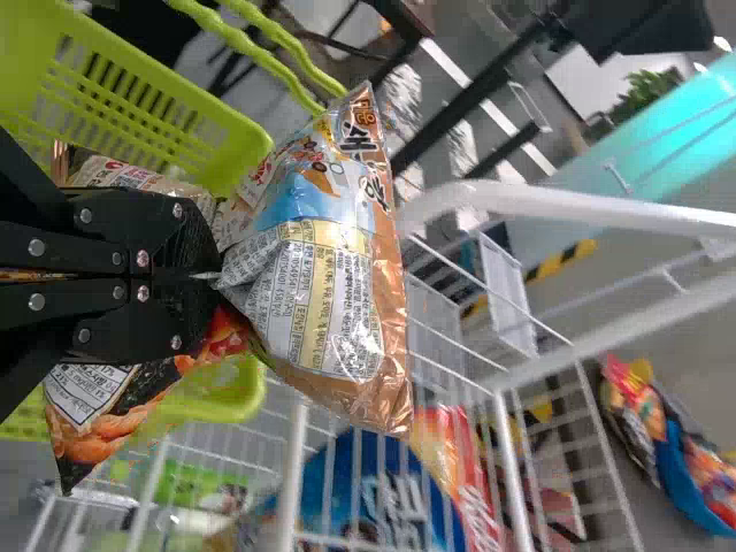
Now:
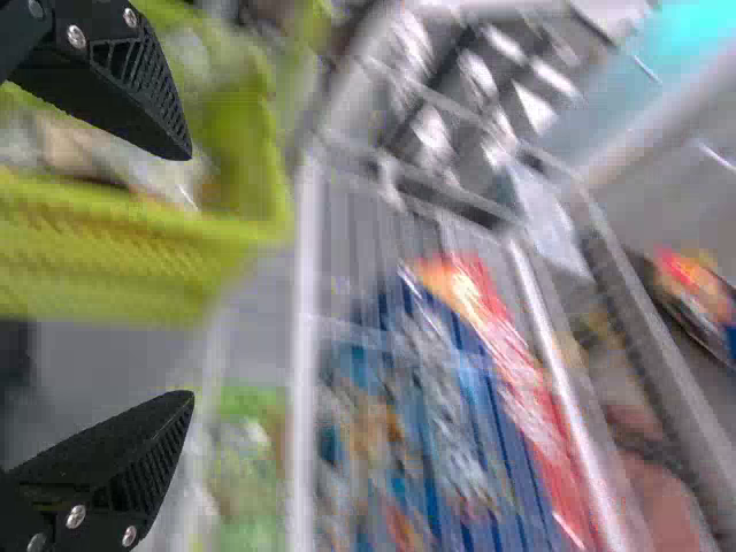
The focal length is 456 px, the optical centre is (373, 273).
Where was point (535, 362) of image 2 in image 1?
[507, 544]
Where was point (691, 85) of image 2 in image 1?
[699, 301]
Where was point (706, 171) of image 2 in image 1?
[656, 285]
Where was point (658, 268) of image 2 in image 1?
[606, 378]
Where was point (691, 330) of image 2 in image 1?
[631, 449]
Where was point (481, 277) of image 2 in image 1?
[463, 437]
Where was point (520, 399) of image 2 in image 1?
out of view
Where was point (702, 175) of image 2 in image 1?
[652, 287]
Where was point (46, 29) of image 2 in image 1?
on the gripper
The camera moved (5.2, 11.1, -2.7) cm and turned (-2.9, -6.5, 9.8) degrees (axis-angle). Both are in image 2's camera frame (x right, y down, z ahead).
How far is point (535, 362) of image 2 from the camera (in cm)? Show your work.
In image 1: (507, 544)
Lens distortion: small
Without the rotation = (507, 544) rotated by (2.9, 6.5, -9.8) degrees = (605, 494)
Parallax in y = 494 − 362 = 132 px
Pixels from centre = 494 − 273 = 221 px
Depth = (focal length × move down − pixels from centre × move ahead) / parallax = (456 × 11.1 − 221 × (-2.7)) / 132 = (5061.6 − (-596.7)) / 132 = 5658.3 / 132 = 42.9 cm
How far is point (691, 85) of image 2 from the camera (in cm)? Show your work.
In image 1: (699, 301)
Lens distortion: small
Without the rotation = (699, 301) rotated by (2.9, 6.5, -9.8) degrees = (783, 214)
Parallax in y = 214 − 85 = 129 px
Pixels from centre = 214 − 273 = -59 px
Depth = (focal length × move down − pixels from centre × move ahead) / parallax = (456 × 11.1 − (-59) × (-2.7)) / 129 = (5061.6 − 159.3) / 129 = 4902.3 / 129 = 38.0 cm
